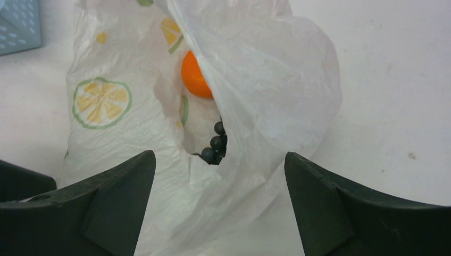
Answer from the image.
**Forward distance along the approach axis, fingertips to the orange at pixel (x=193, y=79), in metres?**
0.168 m

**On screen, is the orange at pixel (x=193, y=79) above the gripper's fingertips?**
yes

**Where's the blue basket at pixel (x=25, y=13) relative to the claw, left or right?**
left

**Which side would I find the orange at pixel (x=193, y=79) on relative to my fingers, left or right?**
left

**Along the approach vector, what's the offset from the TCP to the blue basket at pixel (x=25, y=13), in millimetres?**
264 mm

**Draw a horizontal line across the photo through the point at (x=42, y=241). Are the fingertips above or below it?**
above

